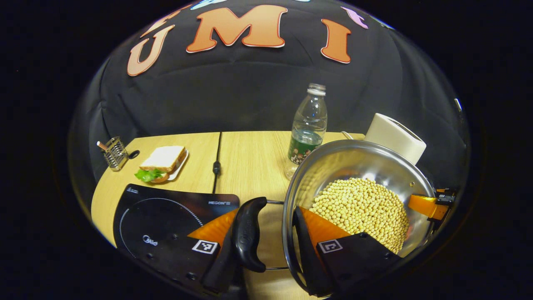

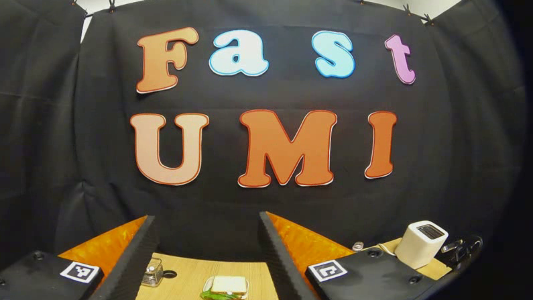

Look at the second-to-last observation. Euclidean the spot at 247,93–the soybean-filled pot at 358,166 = 40.0 centimeters.
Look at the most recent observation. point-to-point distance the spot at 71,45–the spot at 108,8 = 31.1 centimeters.
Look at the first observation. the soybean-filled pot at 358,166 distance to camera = 19.3 centimeters.
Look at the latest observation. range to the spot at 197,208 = 72.5 centimeters.
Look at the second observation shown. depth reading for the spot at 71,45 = 51.6 centimeters.
